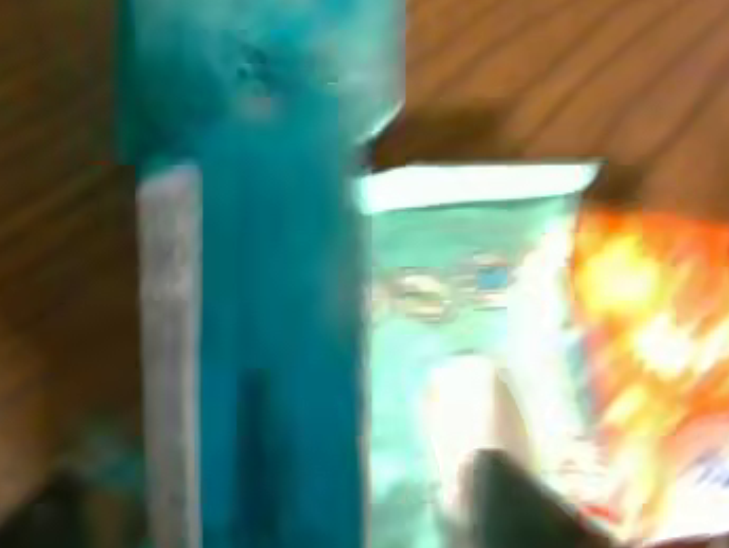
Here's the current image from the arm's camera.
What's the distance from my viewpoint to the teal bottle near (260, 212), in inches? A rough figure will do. 3
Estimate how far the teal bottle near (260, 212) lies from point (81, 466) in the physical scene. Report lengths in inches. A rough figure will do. 3
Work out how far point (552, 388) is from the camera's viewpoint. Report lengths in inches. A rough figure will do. 6
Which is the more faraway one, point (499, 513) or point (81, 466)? point (81, 466)
